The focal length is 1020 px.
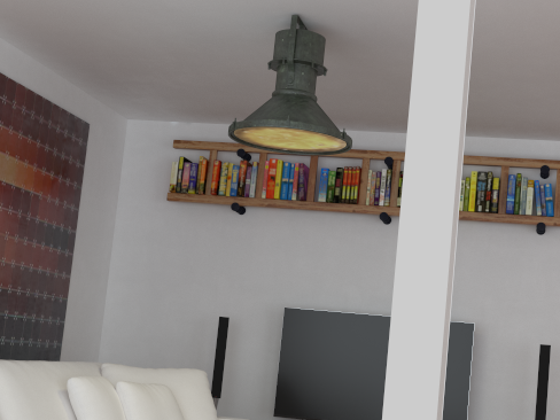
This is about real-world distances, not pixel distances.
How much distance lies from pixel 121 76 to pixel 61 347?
1.74 metres

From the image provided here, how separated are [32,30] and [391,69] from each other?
188cm

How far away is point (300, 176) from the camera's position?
6.71m

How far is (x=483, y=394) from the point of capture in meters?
6.39

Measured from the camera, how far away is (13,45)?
5722 millimetres

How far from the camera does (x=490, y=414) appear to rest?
6.35 meters

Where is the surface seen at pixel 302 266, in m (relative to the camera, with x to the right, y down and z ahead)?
(0.15, 0.38, 6.81)

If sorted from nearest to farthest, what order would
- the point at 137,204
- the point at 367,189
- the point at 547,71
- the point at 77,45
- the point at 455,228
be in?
the point at 455,228 < the point at 547,71 < the point at 77,45 < the point at 367,189 < the point at 137,204

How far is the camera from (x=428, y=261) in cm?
163

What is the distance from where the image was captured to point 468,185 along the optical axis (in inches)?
255

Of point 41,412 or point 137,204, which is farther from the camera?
point 137,204

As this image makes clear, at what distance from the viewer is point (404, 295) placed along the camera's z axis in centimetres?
163

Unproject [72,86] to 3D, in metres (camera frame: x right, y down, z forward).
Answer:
(-1.28, -0.76, 6.45)

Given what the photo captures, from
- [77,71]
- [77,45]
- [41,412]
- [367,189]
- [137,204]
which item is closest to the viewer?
[41,412]

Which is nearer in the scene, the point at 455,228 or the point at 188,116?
the point at 455,228

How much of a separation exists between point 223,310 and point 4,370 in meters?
2.62

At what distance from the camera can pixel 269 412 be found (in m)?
6.70

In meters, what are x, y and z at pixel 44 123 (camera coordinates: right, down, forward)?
(-1.38, -0.51, 6.10)

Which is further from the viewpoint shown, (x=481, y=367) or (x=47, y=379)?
(x=481, y=367)

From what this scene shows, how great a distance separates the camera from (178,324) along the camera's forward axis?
22.8 feet

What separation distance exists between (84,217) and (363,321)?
6.34 ft

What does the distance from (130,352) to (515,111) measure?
3.06 metres

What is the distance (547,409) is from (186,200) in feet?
8.97
